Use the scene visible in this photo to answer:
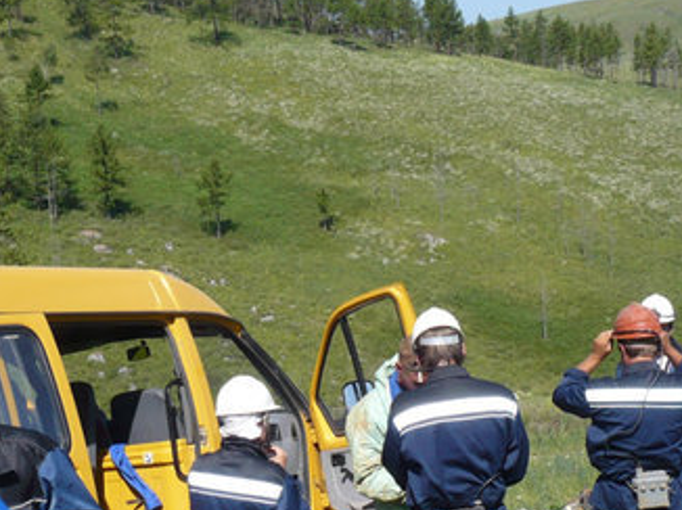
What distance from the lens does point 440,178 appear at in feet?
222

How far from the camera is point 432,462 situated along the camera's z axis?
4894mm

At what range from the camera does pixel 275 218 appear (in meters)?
61.4

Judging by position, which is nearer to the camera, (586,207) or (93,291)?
(93,291)

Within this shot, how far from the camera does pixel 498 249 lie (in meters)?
59.1

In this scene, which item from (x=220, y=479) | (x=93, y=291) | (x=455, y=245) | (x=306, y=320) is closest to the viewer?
(x=220, y=479)

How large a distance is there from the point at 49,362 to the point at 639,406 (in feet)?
10.5

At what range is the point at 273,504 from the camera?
495cm

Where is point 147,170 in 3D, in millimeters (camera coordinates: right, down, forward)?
(-12390, -5404, 67365)

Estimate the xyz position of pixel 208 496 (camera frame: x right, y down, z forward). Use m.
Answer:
(-0.64, 1.16, 5.01)

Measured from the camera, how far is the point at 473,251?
58.6m

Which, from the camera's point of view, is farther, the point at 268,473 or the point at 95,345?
the point at 95,345

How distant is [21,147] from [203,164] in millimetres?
12362

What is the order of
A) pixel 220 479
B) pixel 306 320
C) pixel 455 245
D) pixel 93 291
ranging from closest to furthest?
pixel 220 479, pixel 93 291, pixel 306 320, pixel 455 245

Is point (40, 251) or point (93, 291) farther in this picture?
point (40, 251)

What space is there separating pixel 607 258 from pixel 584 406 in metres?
54.3

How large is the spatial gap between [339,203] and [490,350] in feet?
59.3

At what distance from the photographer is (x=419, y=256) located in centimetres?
5770

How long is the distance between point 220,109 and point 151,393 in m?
74.0

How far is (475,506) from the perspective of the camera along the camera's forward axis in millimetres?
4874

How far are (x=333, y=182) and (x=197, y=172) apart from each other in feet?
28.3

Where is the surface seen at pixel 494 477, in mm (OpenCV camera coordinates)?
(722, 1049, 4959)

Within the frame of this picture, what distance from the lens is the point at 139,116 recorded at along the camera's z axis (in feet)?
253
